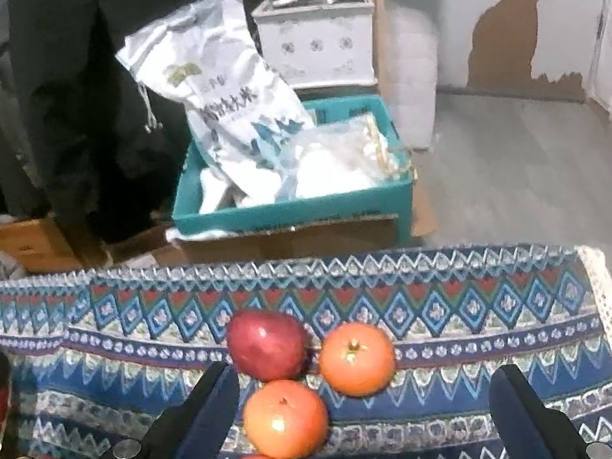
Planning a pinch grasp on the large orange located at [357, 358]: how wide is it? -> Best guess: 62 millimetres.
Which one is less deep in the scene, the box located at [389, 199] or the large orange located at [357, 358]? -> Looks like the large orange.
